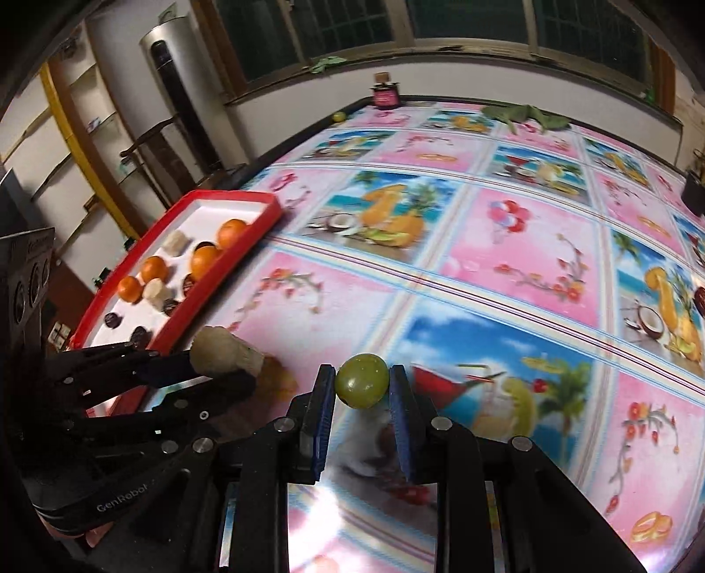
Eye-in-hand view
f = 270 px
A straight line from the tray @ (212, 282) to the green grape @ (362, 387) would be 7 inches long.
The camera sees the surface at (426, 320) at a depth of 7 inches.
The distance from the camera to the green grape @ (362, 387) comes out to 4 inches.
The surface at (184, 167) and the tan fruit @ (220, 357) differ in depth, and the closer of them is the tan fruit @ (220, 357).
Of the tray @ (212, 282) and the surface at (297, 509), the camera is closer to the surface at (297, 509).
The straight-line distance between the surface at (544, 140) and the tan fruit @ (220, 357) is 19 inches.
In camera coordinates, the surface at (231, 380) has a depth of 5 inches.
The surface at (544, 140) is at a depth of 12 inches.
